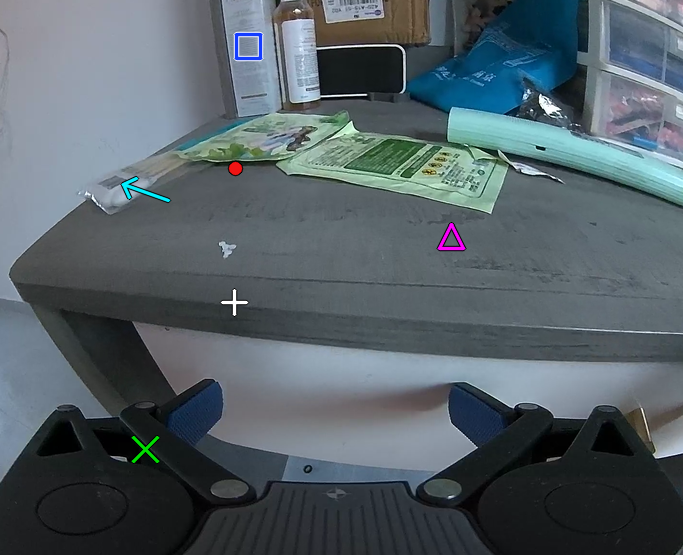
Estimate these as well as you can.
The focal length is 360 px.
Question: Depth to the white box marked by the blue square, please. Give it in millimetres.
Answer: 334 mm

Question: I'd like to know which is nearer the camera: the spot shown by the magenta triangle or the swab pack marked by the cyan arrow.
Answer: the spot shown by the magenta triangle

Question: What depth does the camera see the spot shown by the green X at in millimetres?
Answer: 69 mm

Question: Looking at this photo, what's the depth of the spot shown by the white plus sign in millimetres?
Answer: 118 mm

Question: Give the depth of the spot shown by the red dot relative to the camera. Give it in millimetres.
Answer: 227 mm

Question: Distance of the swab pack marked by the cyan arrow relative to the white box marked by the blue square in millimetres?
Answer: 240 mm

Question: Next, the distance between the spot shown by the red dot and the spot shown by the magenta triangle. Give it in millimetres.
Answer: 155 mm

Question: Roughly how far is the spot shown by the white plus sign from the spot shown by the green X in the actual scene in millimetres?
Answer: 60 mm

